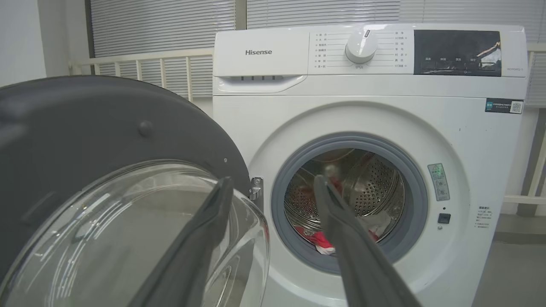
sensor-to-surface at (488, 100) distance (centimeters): 36
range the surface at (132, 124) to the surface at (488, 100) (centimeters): 56
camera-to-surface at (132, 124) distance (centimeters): 20
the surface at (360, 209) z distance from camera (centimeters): 83
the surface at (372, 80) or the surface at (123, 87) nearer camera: surface at (123, 87)
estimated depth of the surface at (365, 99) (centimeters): 40
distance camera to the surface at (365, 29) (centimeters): 38
